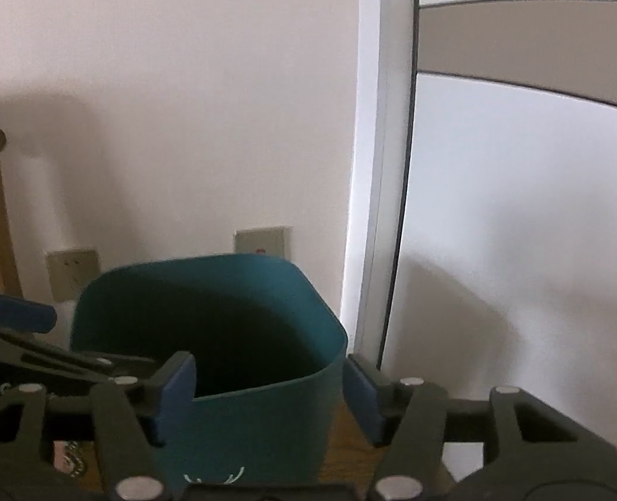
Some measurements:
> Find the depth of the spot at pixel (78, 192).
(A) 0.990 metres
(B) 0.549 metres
B
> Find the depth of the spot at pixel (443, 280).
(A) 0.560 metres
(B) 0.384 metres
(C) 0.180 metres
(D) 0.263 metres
A
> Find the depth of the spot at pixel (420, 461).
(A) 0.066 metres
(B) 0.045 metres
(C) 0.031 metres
A
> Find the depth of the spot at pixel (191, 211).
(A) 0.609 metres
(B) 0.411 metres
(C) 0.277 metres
A
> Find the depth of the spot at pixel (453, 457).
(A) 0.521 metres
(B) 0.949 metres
A
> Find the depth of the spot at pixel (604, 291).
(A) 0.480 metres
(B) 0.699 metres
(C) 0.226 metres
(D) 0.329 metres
D
